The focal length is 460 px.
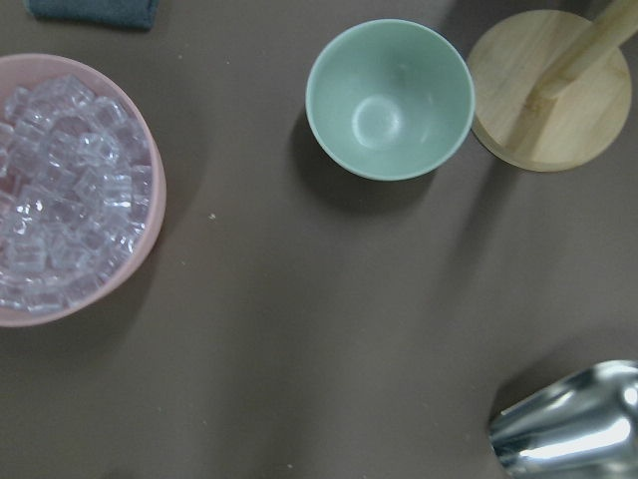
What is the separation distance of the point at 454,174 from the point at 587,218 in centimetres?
12.3

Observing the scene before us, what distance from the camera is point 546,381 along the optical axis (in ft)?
1.295

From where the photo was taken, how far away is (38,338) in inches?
16.08

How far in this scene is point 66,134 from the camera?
0.369m

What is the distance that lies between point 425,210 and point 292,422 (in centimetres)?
21.9

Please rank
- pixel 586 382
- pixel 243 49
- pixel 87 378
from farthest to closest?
1. pixel 243 49
2. pixel 87 378
3. pixel 586 382

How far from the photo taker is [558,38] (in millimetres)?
417

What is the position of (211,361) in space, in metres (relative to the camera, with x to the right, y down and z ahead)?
(-0.095, 0.108, 0.403)

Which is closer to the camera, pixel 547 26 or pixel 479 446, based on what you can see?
pixel 479 446

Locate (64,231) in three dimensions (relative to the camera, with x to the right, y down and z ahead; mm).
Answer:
(-206, -6, 371)

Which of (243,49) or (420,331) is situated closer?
(420,331)

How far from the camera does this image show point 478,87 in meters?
0.414

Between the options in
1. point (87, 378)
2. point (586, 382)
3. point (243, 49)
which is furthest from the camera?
point (243, 49)

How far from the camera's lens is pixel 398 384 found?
0.397 m

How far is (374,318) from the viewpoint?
403mm

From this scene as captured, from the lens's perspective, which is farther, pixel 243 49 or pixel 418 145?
pixel 243 49

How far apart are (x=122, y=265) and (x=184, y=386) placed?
13.6 cm

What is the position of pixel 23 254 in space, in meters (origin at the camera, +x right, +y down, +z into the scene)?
(-0.237, 0.014, 0.368)

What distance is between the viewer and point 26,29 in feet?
1.451

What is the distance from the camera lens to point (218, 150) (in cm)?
42.3

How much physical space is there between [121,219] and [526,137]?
13.66 inches

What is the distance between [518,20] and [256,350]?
15.00 inches

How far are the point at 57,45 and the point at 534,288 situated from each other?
0.497 m
